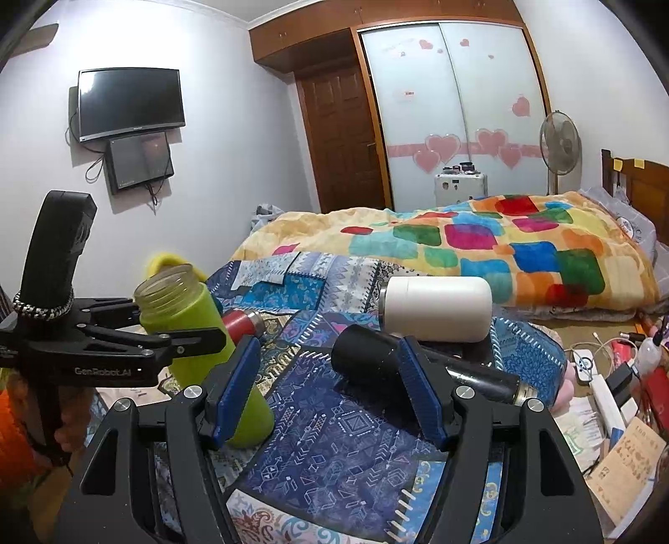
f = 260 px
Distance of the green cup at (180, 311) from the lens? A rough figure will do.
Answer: 0.16 m
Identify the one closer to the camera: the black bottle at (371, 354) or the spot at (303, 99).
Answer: the black bottle at (371, 354)
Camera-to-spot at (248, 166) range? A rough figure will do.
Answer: 1.95 m
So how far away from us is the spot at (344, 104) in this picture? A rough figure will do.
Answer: 2.36 m
